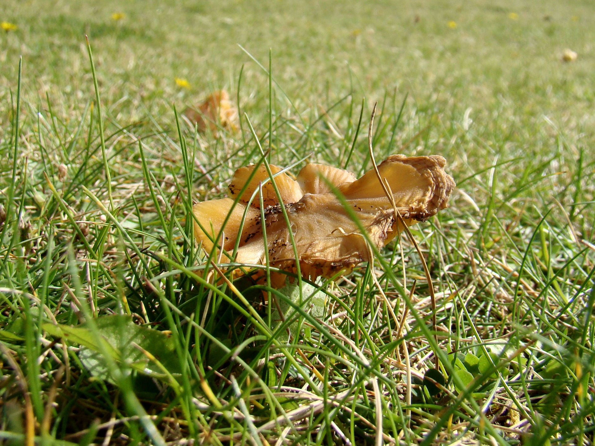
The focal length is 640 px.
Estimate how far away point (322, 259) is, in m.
0.155
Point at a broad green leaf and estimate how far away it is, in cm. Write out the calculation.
Location: (120, 346)
Endpoints: (43, 327), (177, 358)
Size in the image = √((177 − 43)² + (358 − 327)²) = 138 px
Actual size ≈ 3.3 cm
Distance from the camera = focal length × actual size ÷ size in the image = 640 × 3.3 ÷ 138 = 15.3 cm
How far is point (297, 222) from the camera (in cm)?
16.9
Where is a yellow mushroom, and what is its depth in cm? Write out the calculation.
Location: (323, 213)
Endpoints: (197, 237), (454, 186)
Size in the image = √((454 − 197)² + (237 − 186)²) = 262 px
Actual size ≈ 7.0 cm
Distance from the camera = focal length × actual size ÷ size in the image = 640 × 7.0 ÷ 262 = 17.1 cm
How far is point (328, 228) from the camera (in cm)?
16.5
